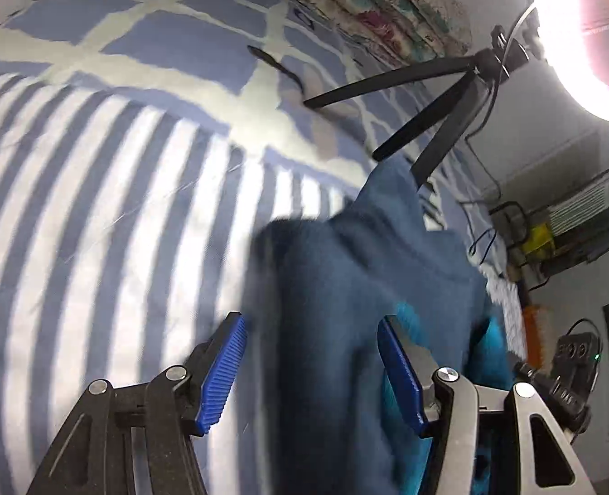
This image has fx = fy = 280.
Question: Determine whether the spot at (281, 118) or the spot at (217, 178) is closer to the camera.
Answer: spot at (217, 178)

Question: Measure how far the spot at (161, 74) and the spot at (366, 217) are from each other. [cm] Roughly is fine. Number only.
Answer: 17

Question: Estimate depth: the spot at (114, 128). [cm] Roughly is fine. Number only.
Answer: 11

Question: Depth reading at the spot at (404, 117)? [cm] Roughly is fine. Number only.
Answer: 48

Question: Would you say the spot at (366, 217) or the spot at (478, 142) is farther from the camera?
Answer: spot at (478, 142)

Question: How far from the camera would you say the spot at (161, 74) is? [cm] Roughly is fine. Number only.
Answer: 15

Question: Could you work out the distance between the spot at (281, 118) and the spot at (114, 128)? [cm] Roughly is fine. Number only.
Answer: 13

Question: So how far is the spot at (478, 142) from the spot at (404, 117)? [cm] Roughly is fine. Number only.
Answer: 130

